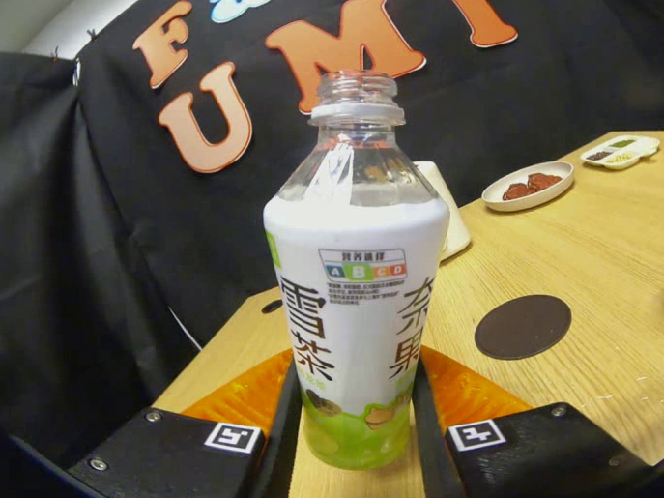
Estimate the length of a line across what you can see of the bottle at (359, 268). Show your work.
Actual size ≈ 4.8 cm
Endpoints: (279, 285), (439, 253)
Size in the image = √((439 − 279)² + (285 − 253)²) = 163 px
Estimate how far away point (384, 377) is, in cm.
9.6
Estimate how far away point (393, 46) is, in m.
0.663
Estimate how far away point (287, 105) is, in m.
0.718
